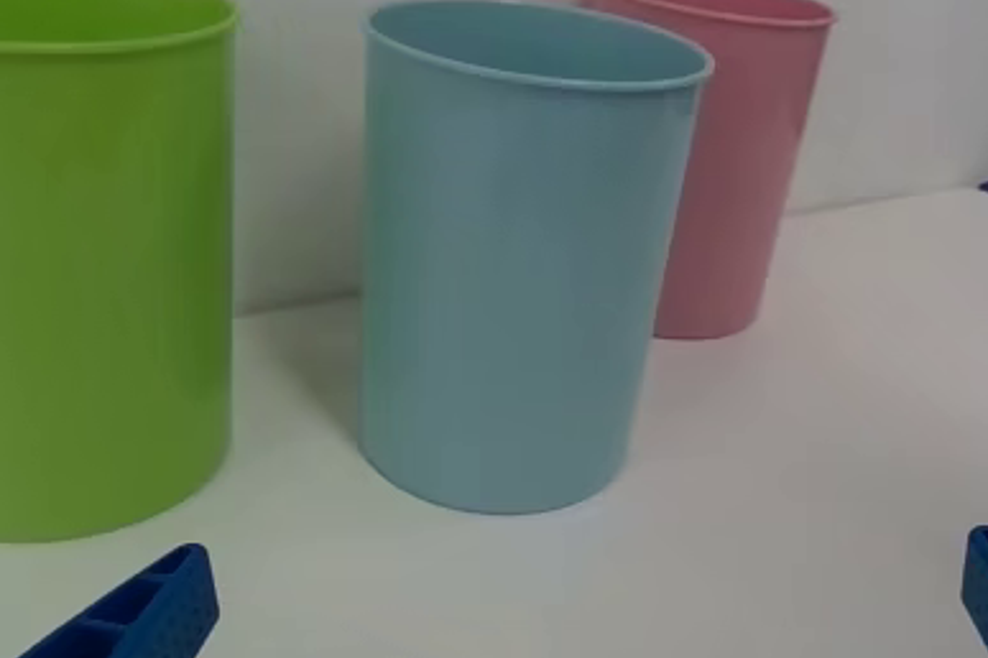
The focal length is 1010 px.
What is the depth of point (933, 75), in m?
0.96
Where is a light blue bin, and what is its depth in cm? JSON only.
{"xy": [514, 256], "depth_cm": 43.9}
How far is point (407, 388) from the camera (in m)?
0.48
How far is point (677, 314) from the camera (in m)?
0.69
